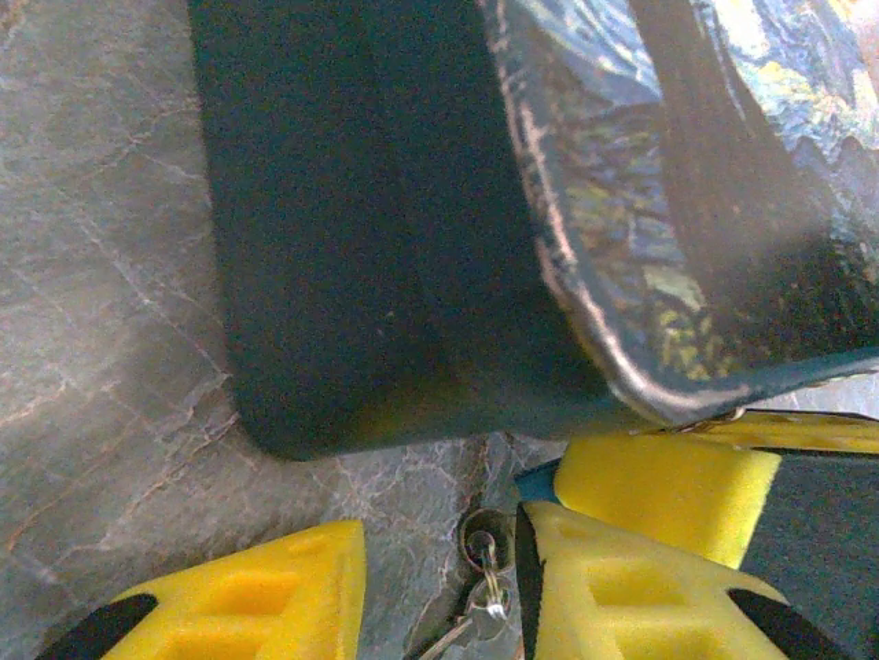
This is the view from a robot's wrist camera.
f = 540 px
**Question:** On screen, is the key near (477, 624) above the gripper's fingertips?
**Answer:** no

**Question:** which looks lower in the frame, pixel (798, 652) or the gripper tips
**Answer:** pixel (798, 652)

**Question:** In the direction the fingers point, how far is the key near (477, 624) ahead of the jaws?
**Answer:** 0.9 centimetres

